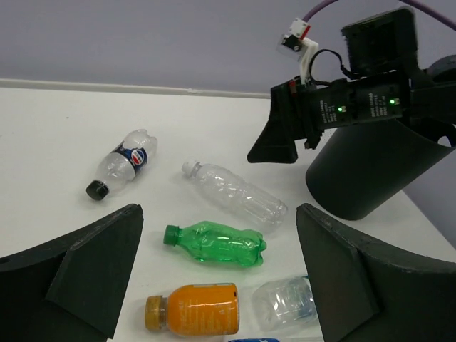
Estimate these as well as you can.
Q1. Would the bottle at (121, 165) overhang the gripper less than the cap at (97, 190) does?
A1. no

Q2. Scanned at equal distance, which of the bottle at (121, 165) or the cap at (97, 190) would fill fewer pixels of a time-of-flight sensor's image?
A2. the cap

